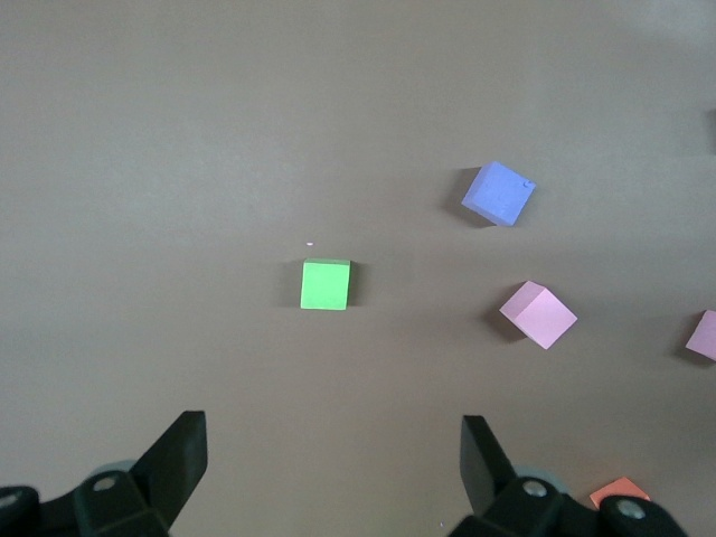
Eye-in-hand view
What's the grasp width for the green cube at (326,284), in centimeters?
Around 6.4cm, I'd say.

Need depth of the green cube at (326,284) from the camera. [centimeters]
The green cube at (326,284) sits about 56.2cm away.

